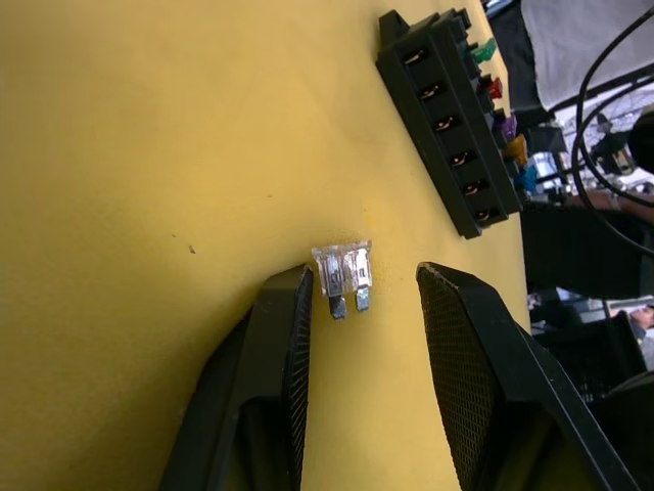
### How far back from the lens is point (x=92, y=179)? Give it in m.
Approximately 0.06 metres.

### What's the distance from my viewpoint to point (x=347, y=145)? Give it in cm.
Approximately 13 centimetres.

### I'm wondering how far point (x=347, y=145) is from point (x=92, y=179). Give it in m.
Approximately 0.08 metres.

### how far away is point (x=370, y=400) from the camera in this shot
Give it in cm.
Approximately 10 centimetres.

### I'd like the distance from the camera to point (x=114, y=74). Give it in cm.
Approximately 7 centimetres.

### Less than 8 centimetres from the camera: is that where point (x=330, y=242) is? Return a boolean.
False

